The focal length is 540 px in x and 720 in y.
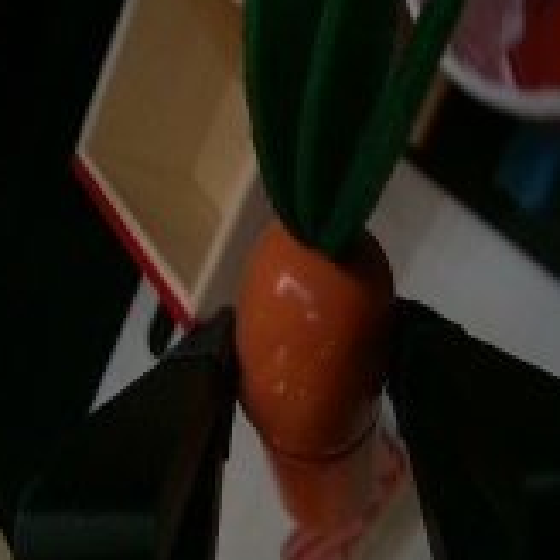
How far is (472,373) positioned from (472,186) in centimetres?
21.8

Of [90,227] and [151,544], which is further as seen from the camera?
[90,227]

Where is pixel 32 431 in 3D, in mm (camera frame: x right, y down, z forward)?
(-243, 112, 526)

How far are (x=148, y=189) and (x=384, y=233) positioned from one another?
0.515 ft

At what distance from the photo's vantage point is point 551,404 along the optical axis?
3.38 inches

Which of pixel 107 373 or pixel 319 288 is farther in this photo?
pixel 107 373

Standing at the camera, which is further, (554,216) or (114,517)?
(554,216)

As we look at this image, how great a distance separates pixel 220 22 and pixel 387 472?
0.772ft

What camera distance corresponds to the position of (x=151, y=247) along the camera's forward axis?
301mm

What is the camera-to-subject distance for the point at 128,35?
31.5 centimetres

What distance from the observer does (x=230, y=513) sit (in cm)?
37.6

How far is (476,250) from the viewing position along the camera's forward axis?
29.3 centimetres

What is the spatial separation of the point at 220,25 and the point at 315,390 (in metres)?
0.283

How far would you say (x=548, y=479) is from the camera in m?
0.072

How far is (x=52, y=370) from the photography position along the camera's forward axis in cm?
51.4

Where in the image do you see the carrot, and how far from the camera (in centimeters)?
(319, 339), 10.8 centimeters

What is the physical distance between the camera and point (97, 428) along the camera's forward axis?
87 millimetres

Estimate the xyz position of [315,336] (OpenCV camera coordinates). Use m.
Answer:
(0.007, 0.008, 0.108)
